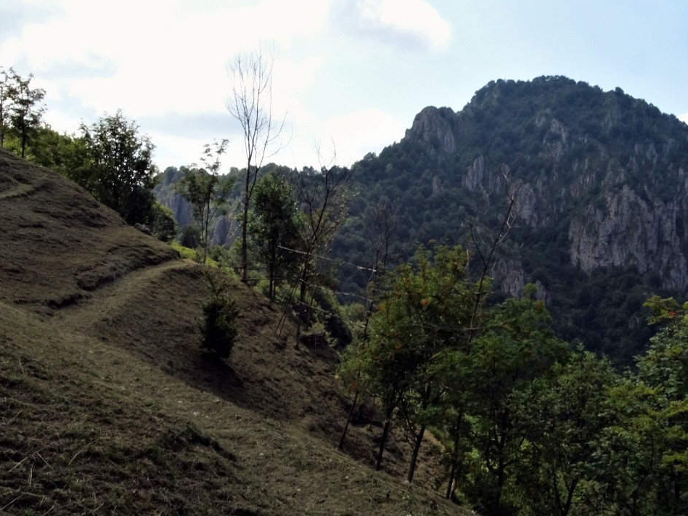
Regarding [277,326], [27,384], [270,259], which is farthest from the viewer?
[270,259]

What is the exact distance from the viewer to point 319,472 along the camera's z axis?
9358mm

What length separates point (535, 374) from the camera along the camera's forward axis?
11.8 m

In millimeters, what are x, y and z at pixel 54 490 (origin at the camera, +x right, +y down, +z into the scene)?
(-2523, 2039, 4812)

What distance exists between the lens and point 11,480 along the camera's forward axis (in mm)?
4730

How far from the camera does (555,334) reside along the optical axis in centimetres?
1229

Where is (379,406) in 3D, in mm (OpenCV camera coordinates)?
(1050, 4216, 14816)

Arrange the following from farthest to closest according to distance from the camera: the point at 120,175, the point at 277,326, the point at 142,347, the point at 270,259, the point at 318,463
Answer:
the point at 120,175 > the point at 270,259 > the point at 277,326 > the point at 142,347 > the point at 318,463

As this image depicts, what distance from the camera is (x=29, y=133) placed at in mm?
33114

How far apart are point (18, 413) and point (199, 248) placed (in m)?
41.7

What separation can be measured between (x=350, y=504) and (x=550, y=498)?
7040 mm

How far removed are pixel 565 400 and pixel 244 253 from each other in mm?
15168

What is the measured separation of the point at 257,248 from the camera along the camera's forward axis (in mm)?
26340

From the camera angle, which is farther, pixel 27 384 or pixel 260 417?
pixel 260 417

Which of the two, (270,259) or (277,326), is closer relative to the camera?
(277,326)

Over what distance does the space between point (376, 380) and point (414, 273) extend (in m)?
3.46

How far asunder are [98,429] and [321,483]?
163 inches

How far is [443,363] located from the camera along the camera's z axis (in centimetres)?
1135

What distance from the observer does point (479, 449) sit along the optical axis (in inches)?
524

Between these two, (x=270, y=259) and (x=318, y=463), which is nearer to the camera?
(x=318, y=463)

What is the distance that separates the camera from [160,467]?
5988 millimetres

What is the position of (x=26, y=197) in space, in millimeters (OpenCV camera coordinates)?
(-11425, -2192, 19684)

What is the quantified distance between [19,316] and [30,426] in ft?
21.6
